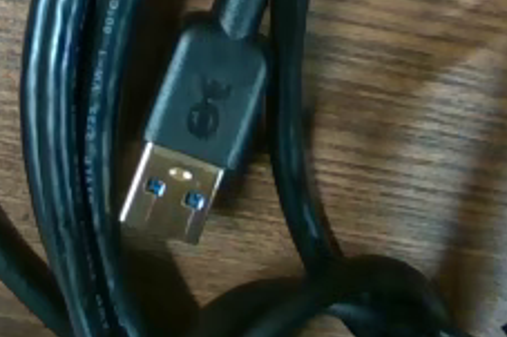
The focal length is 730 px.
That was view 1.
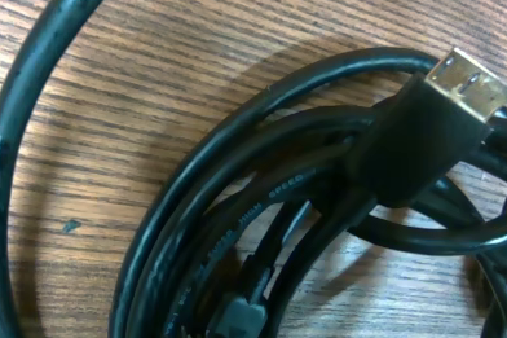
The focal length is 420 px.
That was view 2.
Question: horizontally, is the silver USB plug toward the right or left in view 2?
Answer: right

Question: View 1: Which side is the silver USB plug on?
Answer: left

